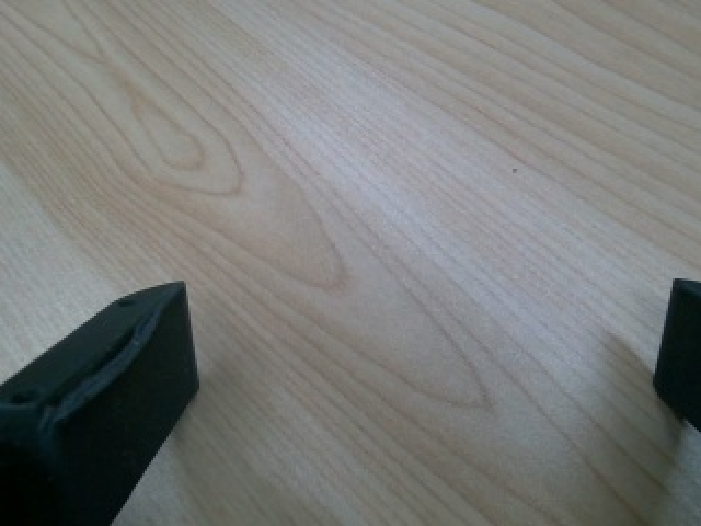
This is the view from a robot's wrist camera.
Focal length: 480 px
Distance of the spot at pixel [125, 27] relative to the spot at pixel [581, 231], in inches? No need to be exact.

7

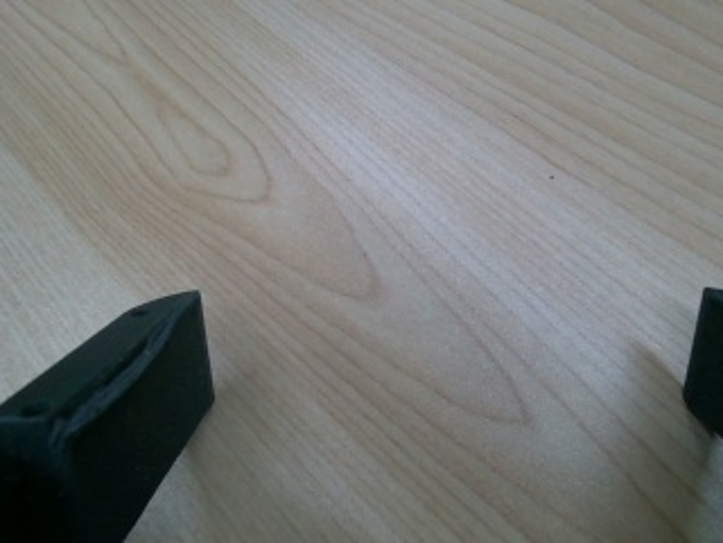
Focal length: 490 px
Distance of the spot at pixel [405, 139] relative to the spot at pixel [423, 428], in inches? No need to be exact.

3

